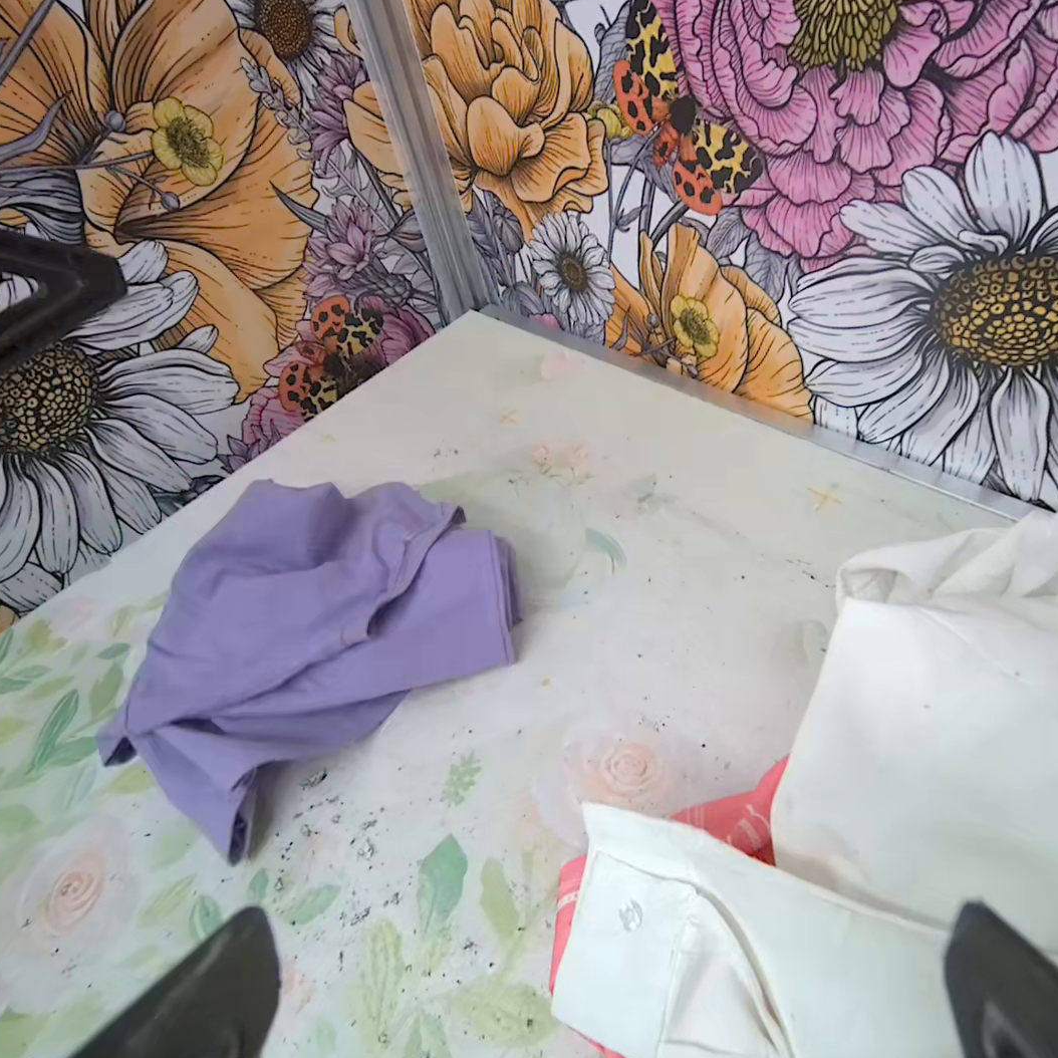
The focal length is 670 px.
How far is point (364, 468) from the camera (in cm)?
67.6
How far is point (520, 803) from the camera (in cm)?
42.7
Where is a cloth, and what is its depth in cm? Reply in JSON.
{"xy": [337, 603], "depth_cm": 46.6}
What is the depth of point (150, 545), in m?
0.66
